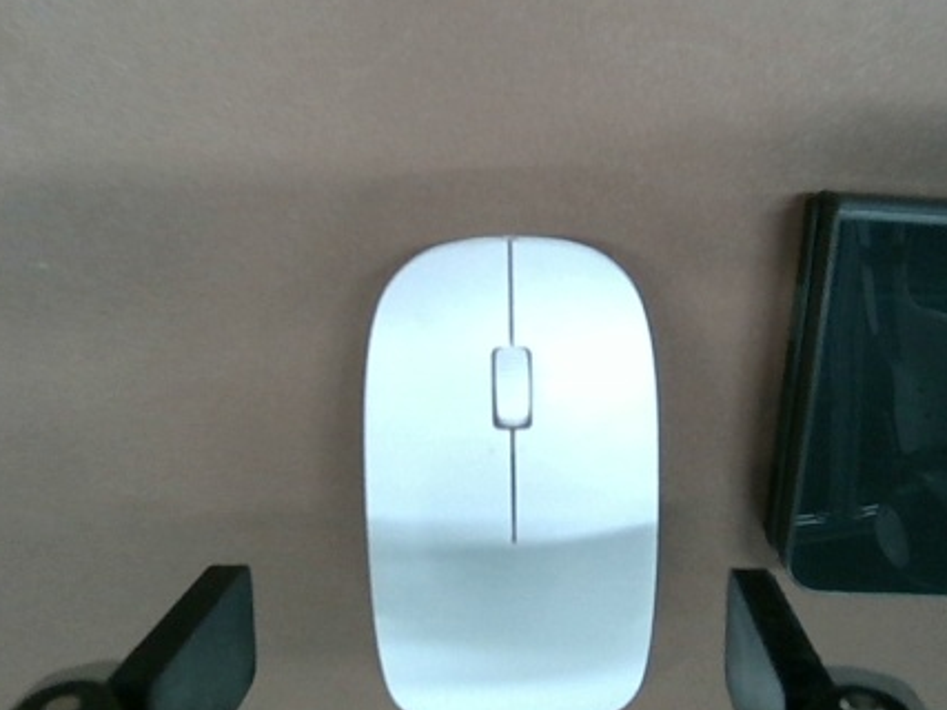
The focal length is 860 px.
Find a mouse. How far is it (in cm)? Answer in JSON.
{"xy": [508, 367], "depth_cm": 16.1}
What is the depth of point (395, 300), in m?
0.163
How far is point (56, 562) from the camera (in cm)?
18.5
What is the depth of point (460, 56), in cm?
16.5
